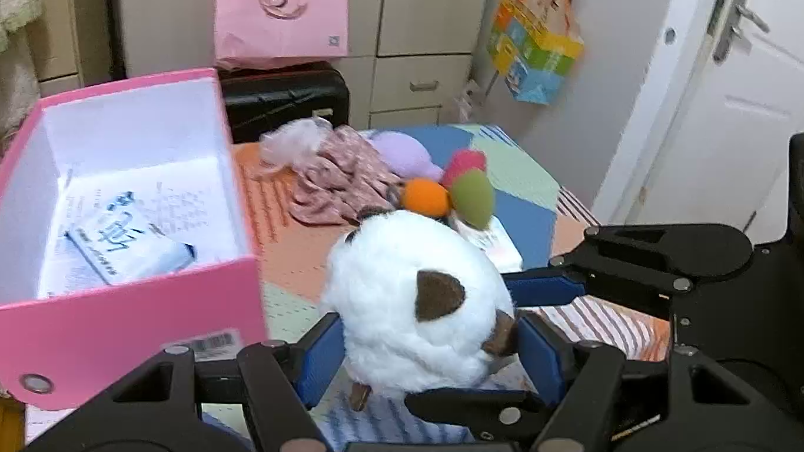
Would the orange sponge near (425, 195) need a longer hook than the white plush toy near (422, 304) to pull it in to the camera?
Yes.

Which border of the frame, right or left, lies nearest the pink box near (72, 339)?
Left.

